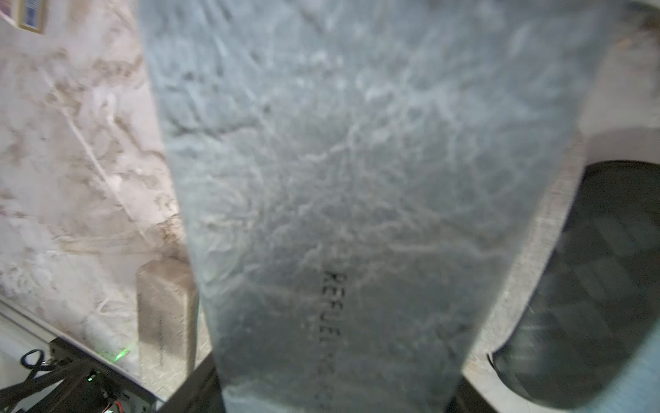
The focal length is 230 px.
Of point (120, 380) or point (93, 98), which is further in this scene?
point (120, 380)

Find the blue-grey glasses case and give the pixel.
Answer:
[357,179]

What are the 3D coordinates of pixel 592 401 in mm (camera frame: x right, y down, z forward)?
(171, 117, 148)

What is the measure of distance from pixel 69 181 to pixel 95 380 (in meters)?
0.28

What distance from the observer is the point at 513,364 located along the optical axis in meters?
0.15

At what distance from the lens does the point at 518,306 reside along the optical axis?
146mm

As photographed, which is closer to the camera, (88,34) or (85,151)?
(88,34)

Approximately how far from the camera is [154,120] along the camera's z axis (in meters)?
0.23

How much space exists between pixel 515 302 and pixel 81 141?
423mm

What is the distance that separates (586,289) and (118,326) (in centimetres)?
49.1

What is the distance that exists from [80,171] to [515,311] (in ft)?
1.43

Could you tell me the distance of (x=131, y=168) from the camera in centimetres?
24.7

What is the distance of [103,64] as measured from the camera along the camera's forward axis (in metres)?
0.23

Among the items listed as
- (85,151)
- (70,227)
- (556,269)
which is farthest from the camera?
(70,227)

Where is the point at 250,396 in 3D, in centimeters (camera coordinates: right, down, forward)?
(-2.0, 4.7, 6.1)

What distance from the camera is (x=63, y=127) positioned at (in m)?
0.26

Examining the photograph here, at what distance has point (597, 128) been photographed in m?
0.14

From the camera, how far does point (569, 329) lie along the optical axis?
0.457ft
